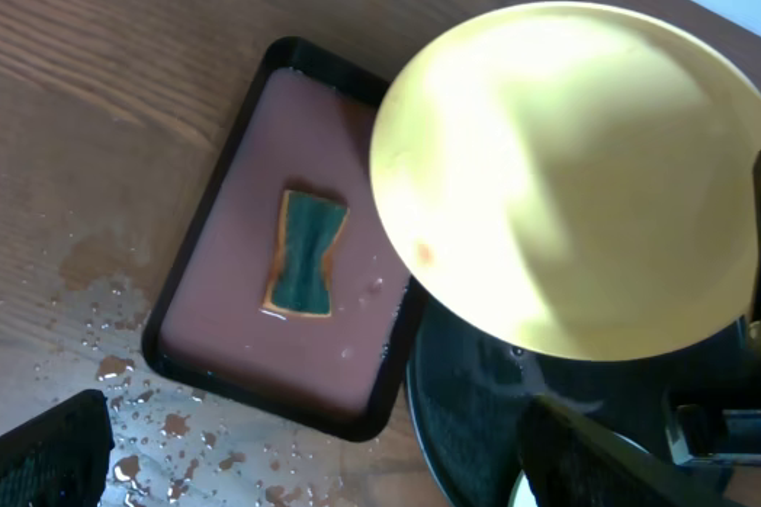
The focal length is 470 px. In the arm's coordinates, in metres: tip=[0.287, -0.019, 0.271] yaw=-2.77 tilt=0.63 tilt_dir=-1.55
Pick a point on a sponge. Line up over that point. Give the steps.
Sponge: pixel (314, 215)
Going straight down, the gripper lands at: (224, 340)
Gap right in the picture ≈ 0.061 m
Gap up in the picture ≈ 0.093 m
Picture right, in the arm's axes = (cos(yaw), sin(yaw)) = (cos(-2.77), sin(-2.77)) = (-0.932, -0.363)
Picture up, in the arm's axes = (-sin(yaw), cos(yaw)) = (0.363, -0.932)
Move = gap right × picture right + gap up × picture up = 0.061 × (-0.932, -0.363) + 0.093 × (0.363, -0.932) = (-0.023, -0.109) m
Target = tip + move = (0.287, -0.019) + (-0.023, -0.109) = (0.264, -0.128) m
Distance to move = √((-0.023)² + (-0.109)²) = 0.111 m
Already lined up (within 0.02 m)? 0.111 ≥ 0.02, so no
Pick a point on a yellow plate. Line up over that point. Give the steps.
Yellow plate: pixel (575, 128)
Going straight down, the gripper lands at: (224, 340)
Gap right in the picture ≈ 0.131 m
Gap up in the picture ≈ 0.100 m
Picture right, in the arm's axes = (cos(yaw), sin(yaw)) = (cos(-2.77), sin(-2.77)) = (-0.932, -0.363)
Picture up, in the arm's axes = (-sin(yaw), cos(yaw)) = (0.363, -0.932)
Move = gap right × picture right + gap up × picture up = 0.131 × (-0.932, -0.363) + 0.100 × (0.363, -0.932) = (-0.086, -0.141) m
Target = tip + move = (0.287, -0.019) + (-0.086, -0.141) = (0.201, -0.160) m
Distance to move = √((-0.086)² + (-0.141)²) = 0.165 m
Already lined up (within 0.02 m)? 0.165 ≥ 0.02, so no
